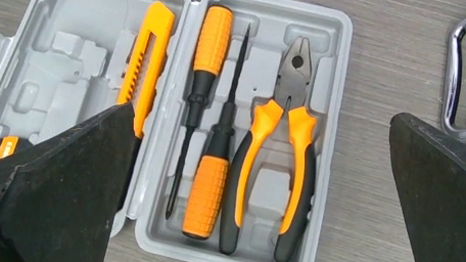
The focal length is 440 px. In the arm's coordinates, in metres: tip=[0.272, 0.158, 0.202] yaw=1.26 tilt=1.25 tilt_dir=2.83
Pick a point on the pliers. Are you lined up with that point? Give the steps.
Pliers: pixel (288, 99)
Where the gripper would land if lowered straight down: (260, 181)
Gap right in the image ≈ 0.020 m
Gap up in the image ≈ 0.059 m
Image right, in the arm's axes = (cos(yaw), sin(yaw)) = (cos(1.26), sin(1.26)) = (0.306, 0.952)
Image up, in the arm's axes = (-sin(yaw), cos(yaw)) = (-0.952, 0.306)
Move = gap right × image right + gap up × image up = 0.020 × (0.306, 0.952) + 0.059 × (-0.952, 0.306) = (-0.050, 0.037) m
New position = tip + move = (0.272, 0.158) + (-0.050, 0.037) = (0.222, 0.195) m
Length of the move = √((-0.050)² + 0.037²) = 0.062 m
Lined up (within 0.02 m)? 0.062 ≥ 0.02, so no
